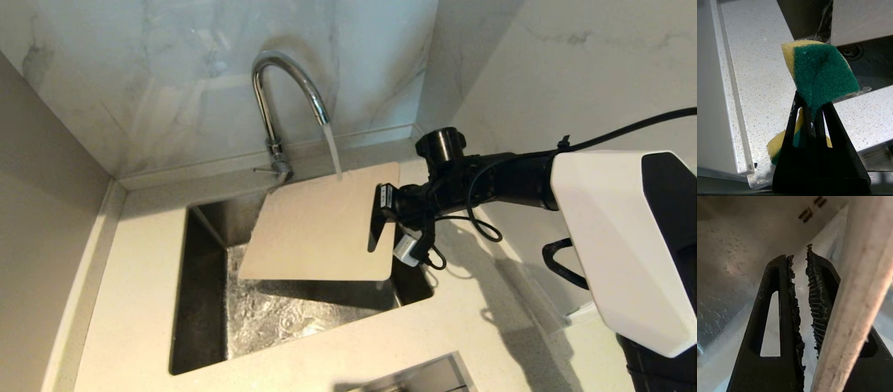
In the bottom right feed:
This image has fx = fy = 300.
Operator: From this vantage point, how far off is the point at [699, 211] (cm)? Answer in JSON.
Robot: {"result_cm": 42.1}
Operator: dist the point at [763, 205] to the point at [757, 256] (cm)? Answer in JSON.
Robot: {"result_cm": 8.1}
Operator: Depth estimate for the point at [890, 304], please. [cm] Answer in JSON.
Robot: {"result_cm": 45.2}
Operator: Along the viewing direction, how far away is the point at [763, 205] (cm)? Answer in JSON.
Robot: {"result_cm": 42.1}
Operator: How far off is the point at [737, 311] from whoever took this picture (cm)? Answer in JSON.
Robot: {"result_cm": 37.8}
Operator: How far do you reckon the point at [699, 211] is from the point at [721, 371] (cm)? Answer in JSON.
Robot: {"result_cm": 22.6}
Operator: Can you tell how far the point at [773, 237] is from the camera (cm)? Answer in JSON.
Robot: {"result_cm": 40.5}
